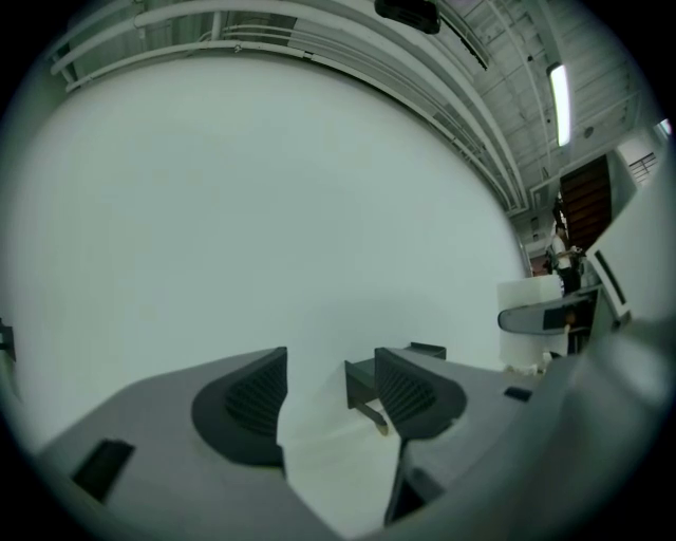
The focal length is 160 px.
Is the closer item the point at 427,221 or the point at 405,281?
the point at 405,281

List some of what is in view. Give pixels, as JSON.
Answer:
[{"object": "holder", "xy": [363, 387]}]

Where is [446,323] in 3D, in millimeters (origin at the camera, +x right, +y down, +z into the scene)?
(320, 159, 409)

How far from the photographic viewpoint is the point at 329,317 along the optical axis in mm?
265

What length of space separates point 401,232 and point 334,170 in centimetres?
23.8

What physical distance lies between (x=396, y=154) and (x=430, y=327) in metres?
0.634

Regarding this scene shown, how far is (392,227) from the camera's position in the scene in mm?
393

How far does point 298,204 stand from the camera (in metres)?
0.294

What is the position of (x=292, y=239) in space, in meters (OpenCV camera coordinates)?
(-0.081, -0.055, 0.271)

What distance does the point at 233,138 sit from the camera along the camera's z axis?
0.264m

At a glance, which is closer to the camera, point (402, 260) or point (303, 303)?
point (303, 303)

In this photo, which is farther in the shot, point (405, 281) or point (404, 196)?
point (404, 196)

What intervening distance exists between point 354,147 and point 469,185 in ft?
4.008

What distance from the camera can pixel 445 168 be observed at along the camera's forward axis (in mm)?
793

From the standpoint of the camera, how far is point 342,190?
13.89 inches

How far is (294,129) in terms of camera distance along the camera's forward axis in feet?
1.139

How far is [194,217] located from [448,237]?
2.431 feet

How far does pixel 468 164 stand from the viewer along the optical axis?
1323mm
